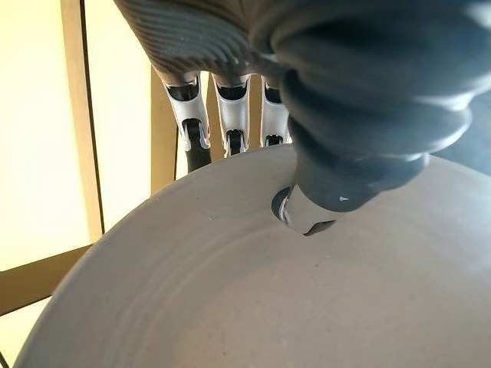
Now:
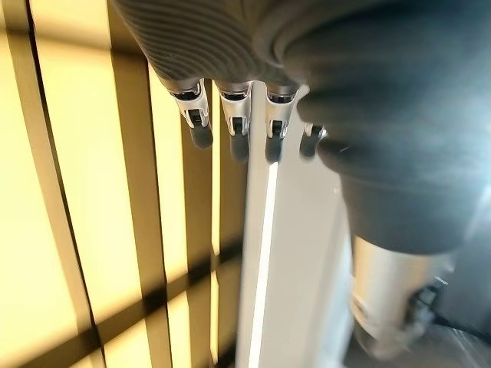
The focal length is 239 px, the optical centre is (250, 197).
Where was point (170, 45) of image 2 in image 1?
on the gripper
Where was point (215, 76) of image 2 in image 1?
on the gripper
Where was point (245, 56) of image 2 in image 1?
on the gripper
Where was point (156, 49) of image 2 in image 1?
on the gripper
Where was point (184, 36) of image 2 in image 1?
on the gripper
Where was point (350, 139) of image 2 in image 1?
on the gripper
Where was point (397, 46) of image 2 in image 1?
on the gripper
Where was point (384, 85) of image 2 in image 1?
on the gripper
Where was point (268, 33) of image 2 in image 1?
on the gripper
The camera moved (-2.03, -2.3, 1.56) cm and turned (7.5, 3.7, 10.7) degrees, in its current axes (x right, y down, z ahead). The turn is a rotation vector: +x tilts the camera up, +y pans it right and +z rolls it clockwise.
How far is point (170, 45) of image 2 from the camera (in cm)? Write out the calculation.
Match in image 1: it moves with the camera, so can't triangulate
Depth ≈ 7.7 cm
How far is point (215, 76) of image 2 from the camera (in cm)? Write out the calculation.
Match in image 1: it moves with the camera, so can't triangulate
Depth ≈ 9.0 cm
